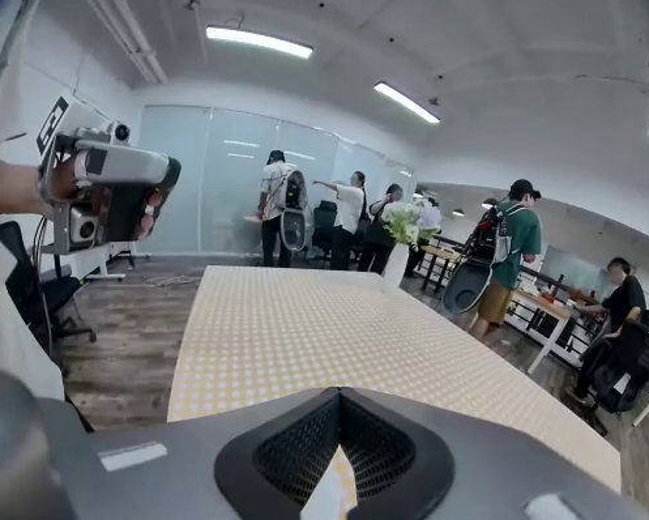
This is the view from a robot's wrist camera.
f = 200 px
- Where along the depth axis is the spot at column 222, row 209, counting from the camera (centimetres)?
- 296 cm or so.
- Depth estimate for the spot at column 391, row 163, please. I need it in centimetres.
- The spot at column 391, row 163 sits about 384 cm away.
- Check which of the spot at column 217, row 186 and the spot at column 193, row 370 is farther from the camera.
- I'd go with the spot at column 217, row 186.
- depth of the spot at column 253, row 234
I need it in centimetres.
- It's 327 cm away.
- Checking: how far is the spot at column 188, row 374 from my camera right now (centimetres)?
- Maybe 26 cm.
